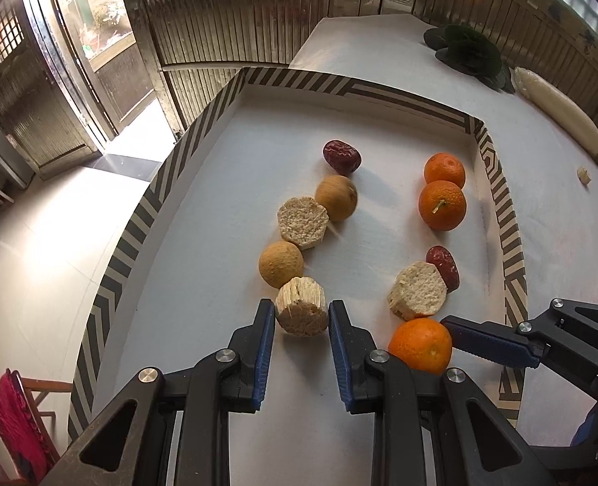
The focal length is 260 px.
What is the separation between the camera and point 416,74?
0.848 ft

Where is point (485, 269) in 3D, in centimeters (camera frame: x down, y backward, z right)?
(1.8, -14.3, 13.0)

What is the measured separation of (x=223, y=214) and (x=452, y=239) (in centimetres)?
15.3

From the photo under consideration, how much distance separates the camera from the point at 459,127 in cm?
18.1

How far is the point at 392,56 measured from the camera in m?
0.280

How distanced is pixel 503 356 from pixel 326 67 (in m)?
0.318

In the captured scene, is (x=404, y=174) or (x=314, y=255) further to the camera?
(x=404, y=174)

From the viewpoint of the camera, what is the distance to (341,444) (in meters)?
0.102

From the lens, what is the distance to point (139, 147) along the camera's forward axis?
131.7 cm

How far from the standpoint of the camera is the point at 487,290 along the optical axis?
13.7 centimetres

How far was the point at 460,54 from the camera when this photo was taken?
0.278 metres

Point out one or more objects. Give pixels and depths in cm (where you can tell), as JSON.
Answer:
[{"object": "red date", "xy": [342, 157], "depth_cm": 16.2}, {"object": "striped-rim tray", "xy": [132, 234], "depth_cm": 12.0}, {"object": "red cloth", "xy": [16, 426]}]

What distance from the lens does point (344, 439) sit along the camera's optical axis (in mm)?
103

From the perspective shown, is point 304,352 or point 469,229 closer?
point 304,352

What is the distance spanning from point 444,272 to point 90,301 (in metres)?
1.329

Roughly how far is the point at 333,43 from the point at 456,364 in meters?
0.416

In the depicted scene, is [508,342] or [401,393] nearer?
[401,393]

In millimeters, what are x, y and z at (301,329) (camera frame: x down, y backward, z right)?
(40, -115, 1)
